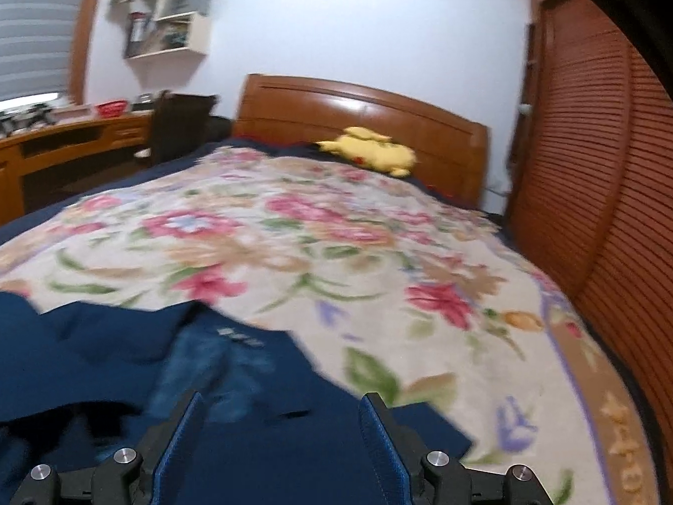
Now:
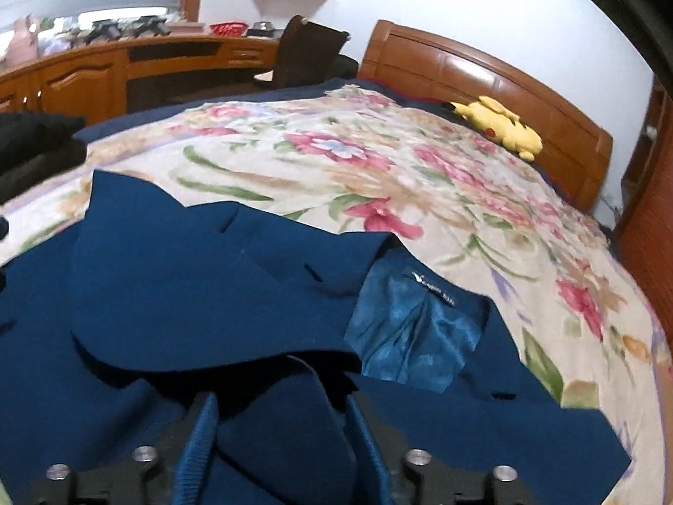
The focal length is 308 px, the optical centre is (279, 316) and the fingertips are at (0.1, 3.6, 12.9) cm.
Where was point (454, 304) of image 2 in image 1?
[260, 345]
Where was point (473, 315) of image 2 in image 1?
[278, 350]
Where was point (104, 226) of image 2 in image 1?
out of view
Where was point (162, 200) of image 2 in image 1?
[22, 315]
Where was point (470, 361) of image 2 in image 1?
[268, 390]
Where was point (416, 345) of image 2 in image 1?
[216, 387]
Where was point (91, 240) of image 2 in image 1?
out of view
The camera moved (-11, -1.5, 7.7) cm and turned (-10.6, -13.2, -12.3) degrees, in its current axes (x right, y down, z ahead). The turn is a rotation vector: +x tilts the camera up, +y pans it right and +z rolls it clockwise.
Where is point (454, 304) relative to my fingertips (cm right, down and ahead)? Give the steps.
Same point in image 1: (260, 345)
Lens distortion: too large to triangulate
Depth ≈ 25.8 cm
Right of the camera ≈ 16.6 cm
Down from the camera ≈ -1.2 cm
Offset = (right, down, depth) - fingertips = (16.6, -1.2, 25.8) - (0.1, 3.6, 12.9) = (16.5, -4.8, 12.9) cm
Between the fingers? no
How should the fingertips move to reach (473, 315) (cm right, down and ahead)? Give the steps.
Same point in image 1: (278, 350)
Lens distortion: too large to triangulate
Depth ≈ 24.9 cm
Right of the camera ≈ 18.2 cm
Down from the camera ≈ -0.1 cm
Offset = (right, down, depth) - fingertips = (18.2, -0.1, 24.9) - (0.1, 3.6, 12.9) = (18.1, -3.7, 12.0) cm
Between the fingers? no
